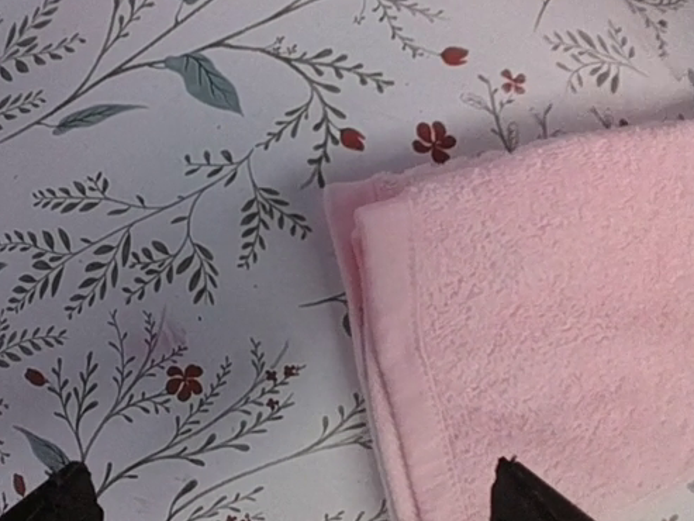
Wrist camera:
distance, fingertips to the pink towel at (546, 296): 11.2cm.
